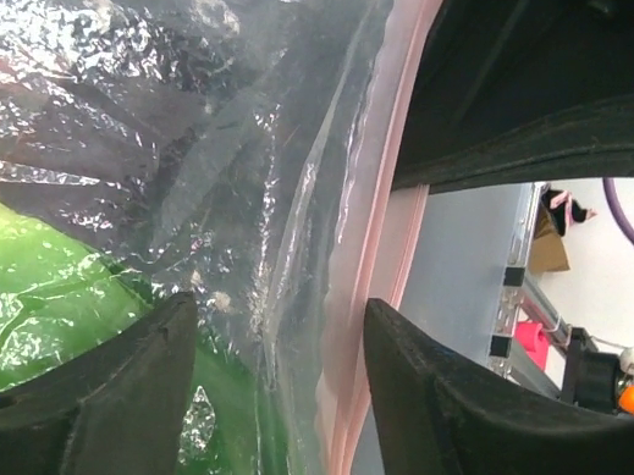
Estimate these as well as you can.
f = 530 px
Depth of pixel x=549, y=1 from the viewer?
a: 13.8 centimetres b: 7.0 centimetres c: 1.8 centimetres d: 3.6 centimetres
a
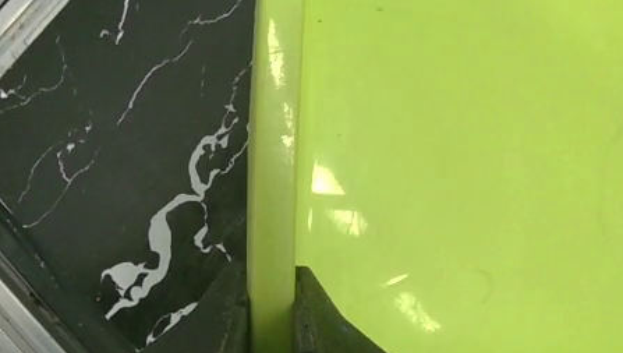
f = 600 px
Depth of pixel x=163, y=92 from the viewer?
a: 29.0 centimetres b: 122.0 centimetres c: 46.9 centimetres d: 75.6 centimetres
a
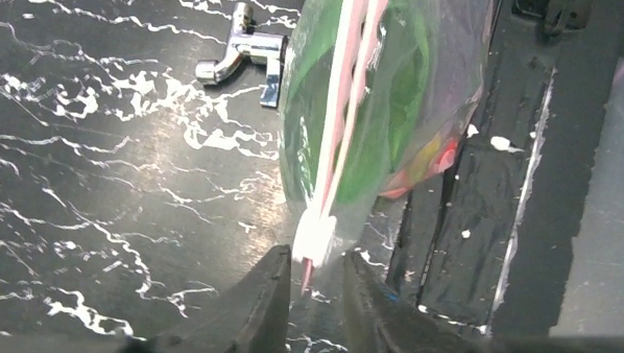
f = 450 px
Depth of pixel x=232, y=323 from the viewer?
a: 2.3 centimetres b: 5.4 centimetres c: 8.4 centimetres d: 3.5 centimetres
c
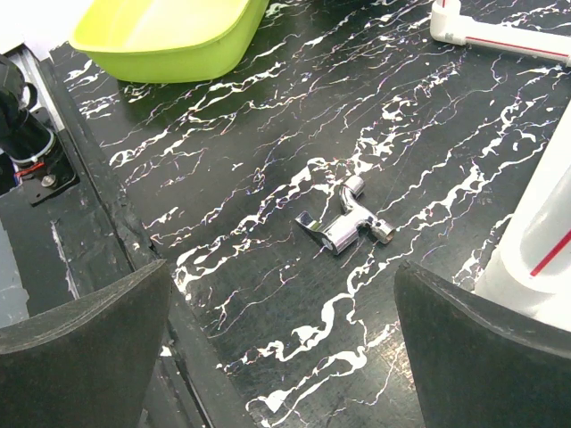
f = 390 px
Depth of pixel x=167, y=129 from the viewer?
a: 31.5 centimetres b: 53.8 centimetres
b
